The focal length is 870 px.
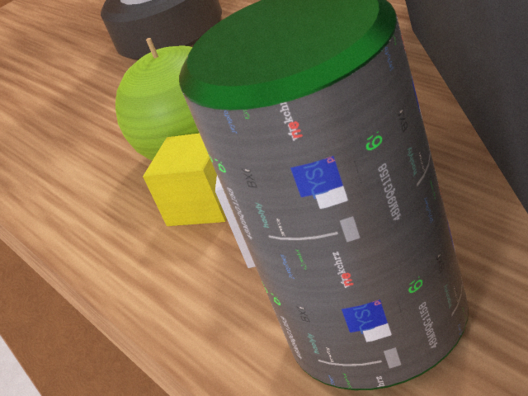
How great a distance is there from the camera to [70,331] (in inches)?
36.91

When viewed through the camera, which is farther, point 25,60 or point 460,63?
point 25,60

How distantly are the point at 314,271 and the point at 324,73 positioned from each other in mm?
65

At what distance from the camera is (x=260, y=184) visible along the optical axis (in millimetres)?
249

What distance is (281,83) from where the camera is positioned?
0.23 m

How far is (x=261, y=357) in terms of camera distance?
1.070 feet

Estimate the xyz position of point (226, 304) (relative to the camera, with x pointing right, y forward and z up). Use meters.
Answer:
(-0.015, 0.357, -0.044)

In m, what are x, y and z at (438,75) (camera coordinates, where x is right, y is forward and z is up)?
(0.090, 0.451, 0.063)

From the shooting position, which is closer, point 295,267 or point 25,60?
point 295,267

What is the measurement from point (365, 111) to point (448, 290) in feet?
0.26

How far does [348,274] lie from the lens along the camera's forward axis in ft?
0.86

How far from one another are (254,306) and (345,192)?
0.12 m

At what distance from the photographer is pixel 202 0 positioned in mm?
575

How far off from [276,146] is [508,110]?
0.12m

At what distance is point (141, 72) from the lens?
1.409ft

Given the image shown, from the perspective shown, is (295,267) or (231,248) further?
(231,248)

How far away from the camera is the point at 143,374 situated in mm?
1014

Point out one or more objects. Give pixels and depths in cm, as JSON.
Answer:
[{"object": "cube", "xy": [184, 182], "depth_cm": 39.5}]
